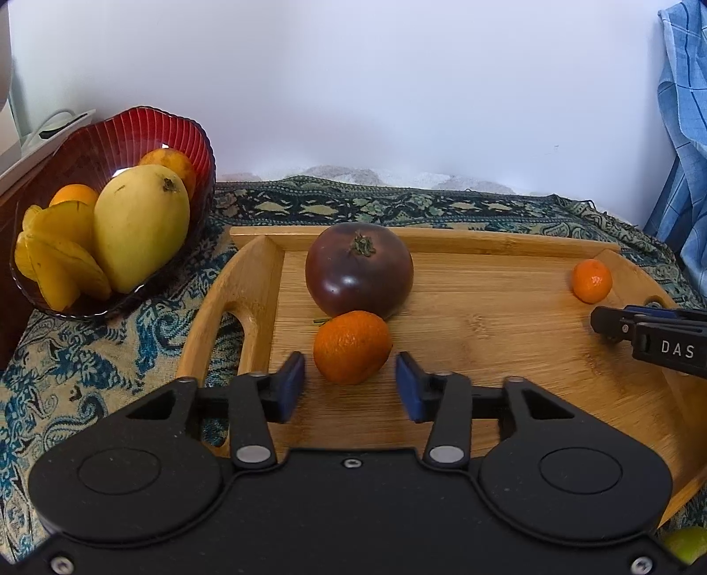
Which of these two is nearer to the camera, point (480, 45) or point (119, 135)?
point (119, 135)

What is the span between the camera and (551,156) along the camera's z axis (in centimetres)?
41.9

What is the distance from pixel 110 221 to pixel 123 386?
10.8 centimetres

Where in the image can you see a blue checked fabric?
(684, 133)

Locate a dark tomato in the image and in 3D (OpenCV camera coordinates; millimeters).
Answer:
(359, 271), at (4, -4, 179)

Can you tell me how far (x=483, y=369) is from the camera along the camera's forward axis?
0.18 metres

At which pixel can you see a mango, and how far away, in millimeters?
[140,227], 181 millimeters

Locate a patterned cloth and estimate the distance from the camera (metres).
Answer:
(110,354), 0.182 metres

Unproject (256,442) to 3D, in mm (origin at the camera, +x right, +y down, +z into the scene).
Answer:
(-21, 36, 65)

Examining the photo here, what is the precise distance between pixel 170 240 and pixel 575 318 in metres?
0.30

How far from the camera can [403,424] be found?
155 mm

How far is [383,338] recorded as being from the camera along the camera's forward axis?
0.16m

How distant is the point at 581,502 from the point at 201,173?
302mm

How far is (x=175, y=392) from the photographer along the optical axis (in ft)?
0.28

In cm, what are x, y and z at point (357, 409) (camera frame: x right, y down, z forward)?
(0.3, 6.7, 16.0)

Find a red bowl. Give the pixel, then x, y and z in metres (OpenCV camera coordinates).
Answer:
[176, 133], at (-0.165, -0.137, 0.258)

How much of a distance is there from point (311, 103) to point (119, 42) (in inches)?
11.86

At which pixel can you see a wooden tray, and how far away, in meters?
[507,327], 0.205 meters

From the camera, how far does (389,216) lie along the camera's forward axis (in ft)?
1.06

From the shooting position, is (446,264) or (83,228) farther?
(446,264)

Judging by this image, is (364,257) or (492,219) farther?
(492,219)

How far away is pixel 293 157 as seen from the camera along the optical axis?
420mm

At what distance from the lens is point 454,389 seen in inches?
3.60
